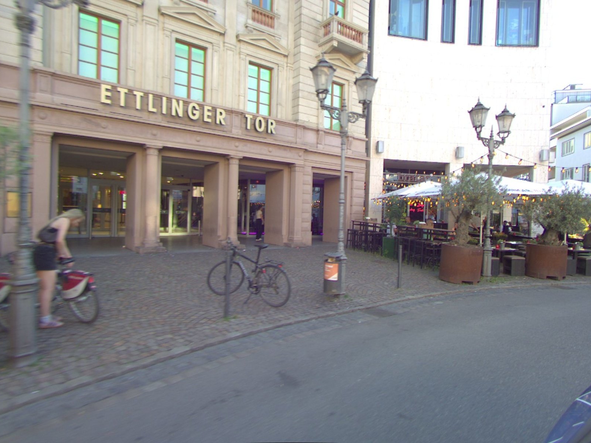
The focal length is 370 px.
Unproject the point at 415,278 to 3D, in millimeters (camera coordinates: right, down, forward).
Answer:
(3006, 1364, 9197)

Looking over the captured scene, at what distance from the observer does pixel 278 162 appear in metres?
14.9

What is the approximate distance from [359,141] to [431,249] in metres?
7.47

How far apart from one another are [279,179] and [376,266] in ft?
20.8

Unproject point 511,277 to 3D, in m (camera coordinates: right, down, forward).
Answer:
(5.71, 1.43, 9.76)

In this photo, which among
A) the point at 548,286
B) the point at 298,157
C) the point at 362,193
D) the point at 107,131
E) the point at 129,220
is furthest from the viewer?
the point at 362,193

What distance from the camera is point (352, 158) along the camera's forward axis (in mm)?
16923

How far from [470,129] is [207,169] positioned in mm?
13619

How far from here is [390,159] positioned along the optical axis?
19.4 m

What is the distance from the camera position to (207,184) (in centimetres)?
1437

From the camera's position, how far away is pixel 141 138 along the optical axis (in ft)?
36.9

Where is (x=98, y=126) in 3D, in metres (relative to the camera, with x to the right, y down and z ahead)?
(-5.70, -2.66, 10.57)

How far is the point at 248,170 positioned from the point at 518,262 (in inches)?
409

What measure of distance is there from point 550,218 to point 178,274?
9.53 meters

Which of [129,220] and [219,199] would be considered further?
[219,199]

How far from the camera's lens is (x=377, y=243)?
45.0 ft

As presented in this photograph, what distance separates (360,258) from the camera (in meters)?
12.1

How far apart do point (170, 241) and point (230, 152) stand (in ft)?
15.5

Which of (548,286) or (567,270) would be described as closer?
(548,286)

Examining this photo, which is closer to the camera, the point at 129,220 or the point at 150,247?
the point at 150,247

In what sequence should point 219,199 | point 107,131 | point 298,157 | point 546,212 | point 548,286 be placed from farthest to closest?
point 298,157 → point 219,199 → point 107,131 → point 546,212 → point 548,286

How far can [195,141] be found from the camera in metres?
12.3

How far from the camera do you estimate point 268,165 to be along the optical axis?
48.0ft
